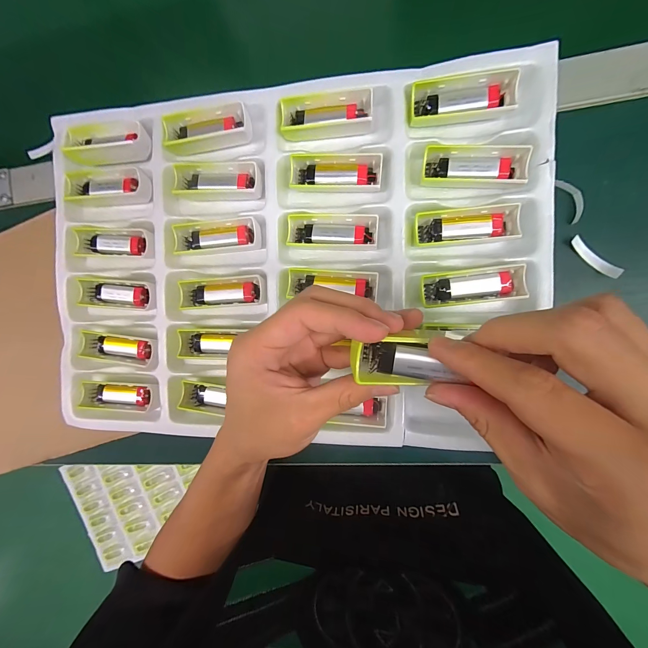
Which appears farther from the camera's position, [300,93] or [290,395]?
[300,93]

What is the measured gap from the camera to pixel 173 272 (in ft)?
0.962

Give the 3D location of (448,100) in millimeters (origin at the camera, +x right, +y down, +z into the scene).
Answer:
(101, -181, 246)

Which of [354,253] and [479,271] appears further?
[354,253]

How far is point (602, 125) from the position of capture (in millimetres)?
348

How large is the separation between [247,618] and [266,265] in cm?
26.1

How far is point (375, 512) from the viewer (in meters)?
0.298

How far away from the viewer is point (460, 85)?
9.56 inches

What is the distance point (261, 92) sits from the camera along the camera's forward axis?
269 millimetres

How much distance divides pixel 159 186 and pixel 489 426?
334 millimetres

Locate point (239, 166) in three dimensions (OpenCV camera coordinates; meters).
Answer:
(-0.078, -0.145, 0.280)

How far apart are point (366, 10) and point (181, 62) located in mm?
519

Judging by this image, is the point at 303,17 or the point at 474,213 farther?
the point at 303,17

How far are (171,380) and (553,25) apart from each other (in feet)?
3.405

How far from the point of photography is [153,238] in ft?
0.963

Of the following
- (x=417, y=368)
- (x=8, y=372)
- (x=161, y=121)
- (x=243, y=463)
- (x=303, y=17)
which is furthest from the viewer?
(x=303, y=17)

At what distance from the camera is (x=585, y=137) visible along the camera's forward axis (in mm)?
365

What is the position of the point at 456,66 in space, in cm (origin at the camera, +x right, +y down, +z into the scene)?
(10.8, -20.9, 24.7)

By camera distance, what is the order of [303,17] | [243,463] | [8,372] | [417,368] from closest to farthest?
1. [417,368]
2. [243,463]
3. [8,372]
4. [303,17]

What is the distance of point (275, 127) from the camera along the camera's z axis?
0.893 feet

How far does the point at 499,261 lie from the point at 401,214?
0.089 metres

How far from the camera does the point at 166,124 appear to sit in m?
0.283

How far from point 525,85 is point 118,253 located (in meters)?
0.387
